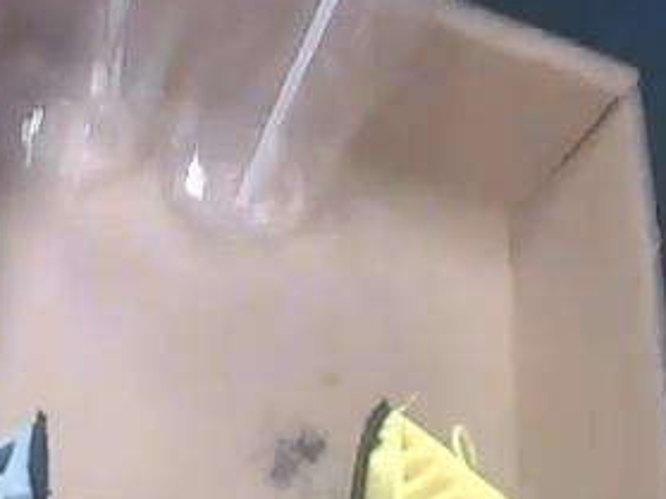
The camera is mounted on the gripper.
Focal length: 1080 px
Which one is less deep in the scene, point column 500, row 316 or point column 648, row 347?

Point column 648, row 347

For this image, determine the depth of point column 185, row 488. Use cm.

About 23.6 centimetres

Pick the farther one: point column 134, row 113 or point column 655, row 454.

Point column 134, row 113

